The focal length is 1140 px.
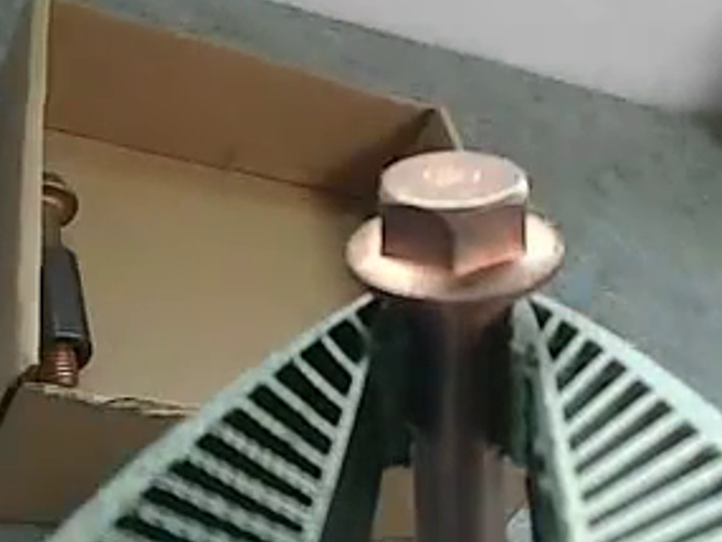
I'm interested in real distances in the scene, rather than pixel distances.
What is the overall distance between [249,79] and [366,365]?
301 millimetres

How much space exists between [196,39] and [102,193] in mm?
59

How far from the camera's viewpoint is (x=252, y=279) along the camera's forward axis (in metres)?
0.391

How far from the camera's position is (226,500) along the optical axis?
9.8cm

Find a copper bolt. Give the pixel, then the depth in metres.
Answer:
(449, 229), 0.102 metres

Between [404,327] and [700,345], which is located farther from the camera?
[700,345]

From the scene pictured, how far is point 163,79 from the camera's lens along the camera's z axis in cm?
39.4

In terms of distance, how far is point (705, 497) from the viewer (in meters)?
0.085

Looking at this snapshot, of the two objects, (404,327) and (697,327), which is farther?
(697,327)

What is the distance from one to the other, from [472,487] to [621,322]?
0.373 metres

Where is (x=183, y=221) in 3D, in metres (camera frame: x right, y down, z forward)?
(-0.059, -0.017, 0.396)

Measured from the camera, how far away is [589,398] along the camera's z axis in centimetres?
10.2

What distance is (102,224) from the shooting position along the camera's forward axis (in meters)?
0.377

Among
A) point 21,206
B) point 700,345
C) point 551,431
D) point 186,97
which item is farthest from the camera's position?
point 700,345

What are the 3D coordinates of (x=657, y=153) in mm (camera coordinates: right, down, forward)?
(175, -69, 658)

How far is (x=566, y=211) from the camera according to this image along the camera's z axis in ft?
1.790

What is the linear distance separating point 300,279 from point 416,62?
0.720 feet

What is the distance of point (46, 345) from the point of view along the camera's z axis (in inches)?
12.35
